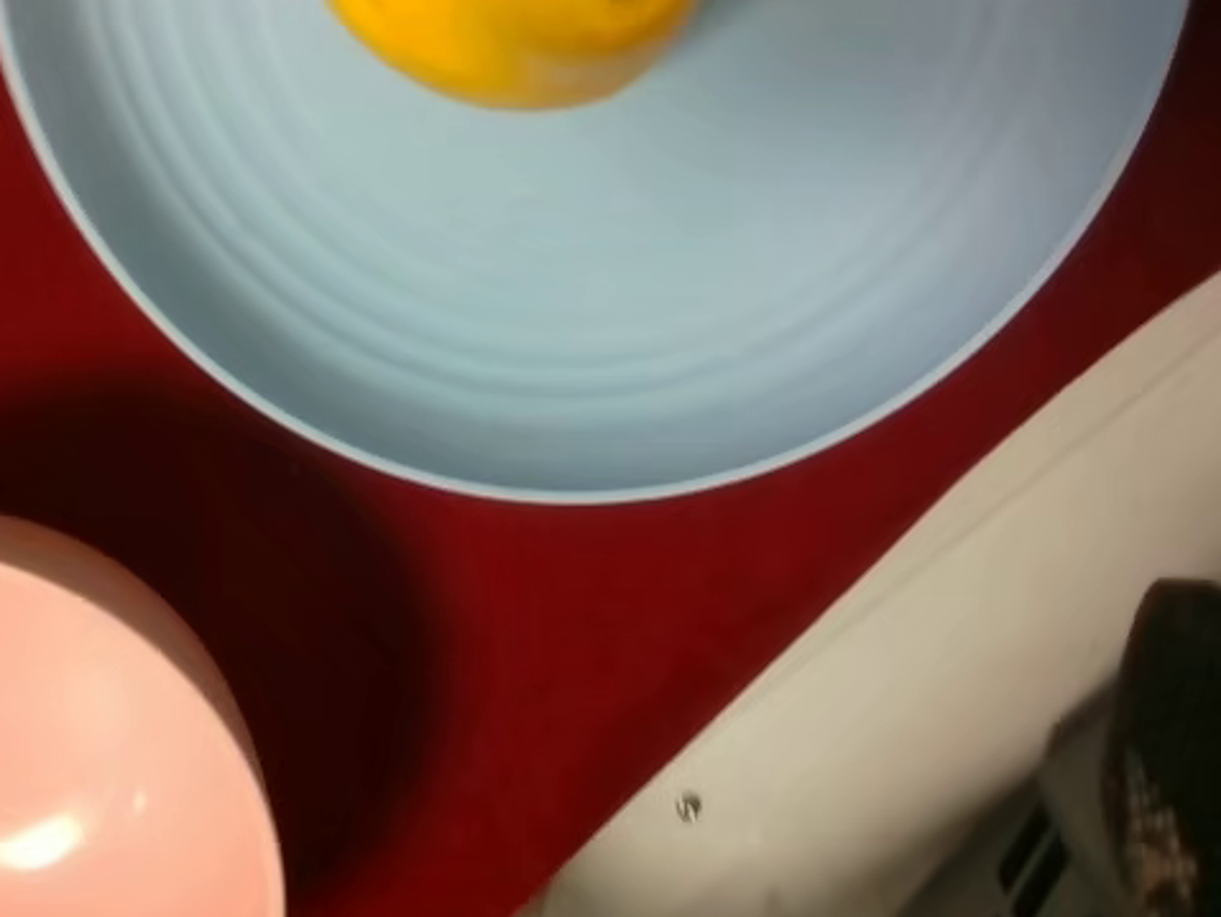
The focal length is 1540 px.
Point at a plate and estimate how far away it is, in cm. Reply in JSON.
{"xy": [665, 287], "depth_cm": 32.7}
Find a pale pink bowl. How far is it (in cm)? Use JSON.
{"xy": [44, 757], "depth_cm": 35.6}
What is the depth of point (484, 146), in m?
0.321
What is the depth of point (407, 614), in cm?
35.6
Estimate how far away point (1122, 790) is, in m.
0.097
